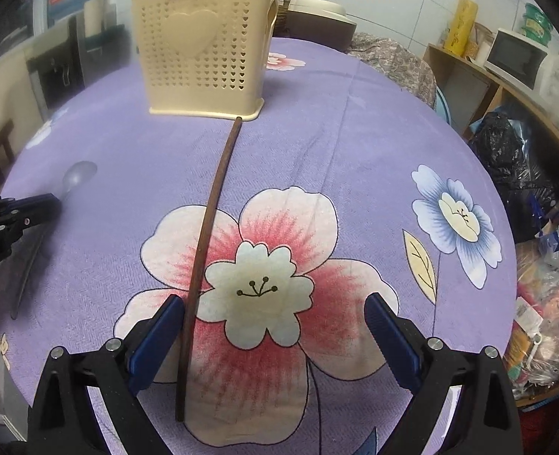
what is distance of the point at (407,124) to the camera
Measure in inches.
11.2
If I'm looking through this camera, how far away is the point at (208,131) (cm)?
20.1
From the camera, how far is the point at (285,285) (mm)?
127
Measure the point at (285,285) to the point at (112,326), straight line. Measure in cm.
10.4
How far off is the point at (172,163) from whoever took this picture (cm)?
17.1
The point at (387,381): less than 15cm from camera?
yes
